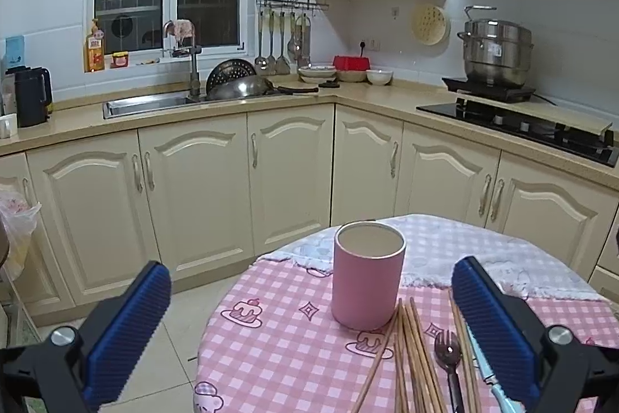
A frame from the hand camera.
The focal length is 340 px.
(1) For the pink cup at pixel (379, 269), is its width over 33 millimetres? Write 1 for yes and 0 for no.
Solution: 1
